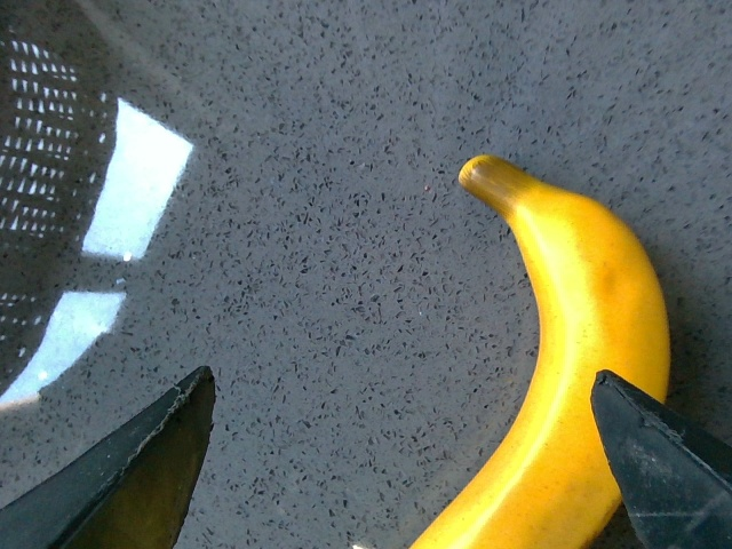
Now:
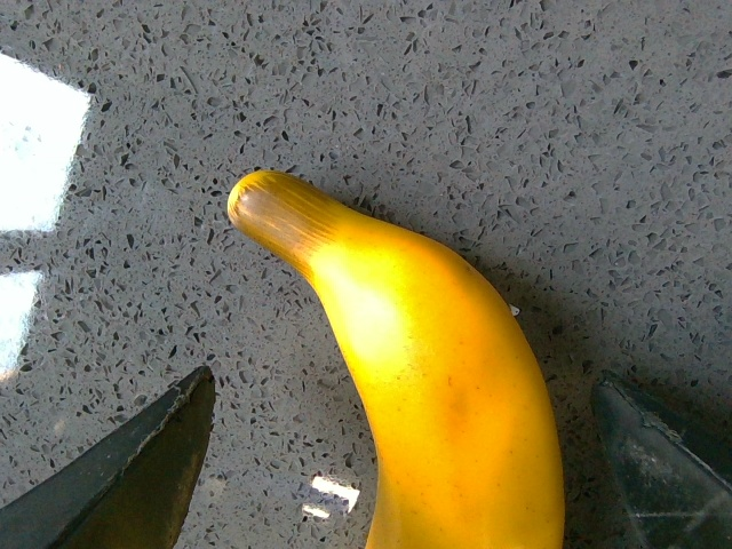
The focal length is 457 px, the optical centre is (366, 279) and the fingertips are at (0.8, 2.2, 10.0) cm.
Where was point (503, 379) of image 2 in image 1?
[635, 267]
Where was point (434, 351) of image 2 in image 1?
[594, 248]
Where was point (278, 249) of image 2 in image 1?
[494, 198]
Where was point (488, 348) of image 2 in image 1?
[627, 249]
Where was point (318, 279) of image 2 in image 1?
[520, 213]
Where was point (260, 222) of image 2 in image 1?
[486, 181]
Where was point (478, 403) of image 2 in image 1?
[621, 277]
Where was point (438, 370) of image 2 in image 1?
[597, 257]
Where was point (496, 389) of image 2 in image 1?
[631, 272]
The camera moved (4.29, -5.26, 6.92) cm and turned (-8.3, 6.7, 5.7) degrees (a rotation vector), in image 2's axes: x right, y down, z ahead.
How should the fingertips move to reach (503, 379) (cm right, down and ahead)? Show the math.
Match in image 1: (635, 267)
Lens distortion: small
With the camera's turn undone = (635, 267) rotated by (8.3, -6.7, -5.7) degrees = (566, 180)
Shift in y = 180 - 379 = -199 px
Pixels from centre = 180 - 279 = -99 px
Depth = (focal length × move down - pixels from centre × move ahead) / shift = (457 × (-5.26) - (-99) × 6.92) / (-199) = (-2403.82 - (-685.08)) / (-199) = -1718.74 / (-199) = 8.6 cm
Right of the camera = (x - centre x) × depth / focal length = (503 - 366) × 8.6 / 457 = 2.6 cm
Down from the camera = (y - centre y) × depth / focal length = (379 - 279) × 8.6 / 457 = 1.9 cm
From the fingertips = (right, down, depth) - fingertips = (2.6, 1.9, 8.6) - (0.8, 2.2, 10.0) = (1.8, -0.3, -1.4) cm
Between the fingers? maybe
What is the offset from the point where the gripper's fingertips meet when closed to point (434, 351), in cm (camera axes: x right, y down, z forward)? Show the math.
Match in image 1: (594, 248)
Lens distortion: small
With the camera's turn undone = (594, 248) rotated by (8.3, -6.7, -5.7) degrees = (528, 164)
Shift in y = 164 - 351 = -187 px
Pixels from centre = 164 - 279 = -115 px
Depth = (focal length × move down - pixels from centre × move ahead) / shift = (457 × (-5.26) - (-115) × 6.92) / (-187) = (-2403.82 - (-795.8)) / (-187) = -1608.02 / (-187) = 8.6 cm
Right of the camera = (x - centre x) × depth / focal length = (434 - 366) × 8.6 / 457 = 1.3 cm
Down from the camera = (y - centre y) × depth / focal length = (351 - 279) × 8.6 / 457 = 1.4 cm
From the fingertips = (right, down, depth) - fingertips = (1.3, 1.4, 8.6) - (0.8, 2.2, 10.0) = (0.5, -0.8, -1.4) cm
Between the fingers? maybe
